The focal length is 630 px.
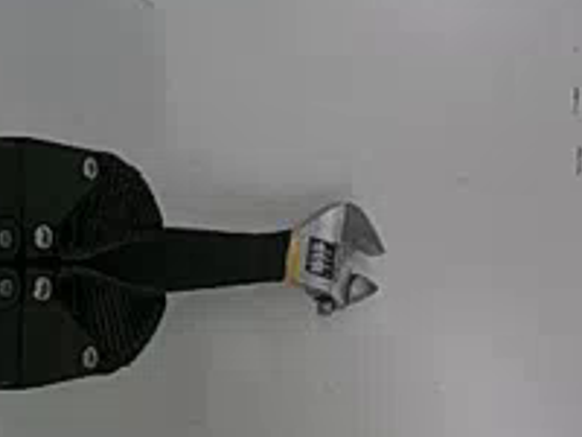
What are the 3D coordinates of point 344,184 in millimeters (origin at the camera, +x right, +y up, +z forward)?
(27, 16, 307)

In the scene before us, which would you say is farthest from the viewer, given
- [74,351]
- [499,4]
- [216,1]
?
[499,4]

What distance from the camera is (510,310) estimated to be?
35.3 centimetres

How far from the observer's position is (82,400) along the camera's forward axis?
0.847 ft

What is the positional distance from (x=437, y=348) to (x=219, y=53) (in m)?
0.184

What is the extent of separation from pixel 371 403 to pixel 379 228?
89 millimetres

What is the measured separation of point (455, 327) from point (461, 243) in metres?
0.047

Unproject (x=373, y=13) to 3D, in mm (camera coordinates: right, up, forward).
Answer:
(41, 100, 313)

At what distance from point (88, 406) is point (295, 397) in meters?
0.092

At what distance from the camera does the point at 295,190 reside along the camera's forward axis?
296 millimetres

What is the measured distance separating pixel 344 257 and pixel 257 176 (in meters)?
0.053

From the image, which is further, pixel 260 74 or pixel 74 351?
pixel 260 74

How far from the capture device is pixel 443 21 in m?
0.331

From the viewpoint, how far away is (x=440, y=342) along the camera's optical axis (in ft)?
1.088

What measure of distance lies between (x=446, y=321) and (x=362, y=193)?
0.285 feet

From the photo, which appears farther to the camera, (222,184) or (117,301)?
(222,184)

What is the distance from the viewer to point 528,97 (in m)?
0.356

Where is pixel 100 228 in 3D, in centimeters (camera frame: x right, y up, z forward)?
(-4.8, -0.3, 16.7)

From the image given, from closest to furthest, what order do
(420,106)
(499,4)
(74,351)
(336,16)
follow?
(74,351) → (336,16) → (420,106) → (499,4)

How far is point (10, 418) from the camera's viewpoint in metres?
0.248

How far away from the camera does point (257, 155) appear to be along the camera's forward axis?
28.9 centimetres

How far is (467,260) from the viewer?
13.33 inches

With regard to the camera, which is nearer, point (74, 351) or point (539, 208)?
point (74, 351)
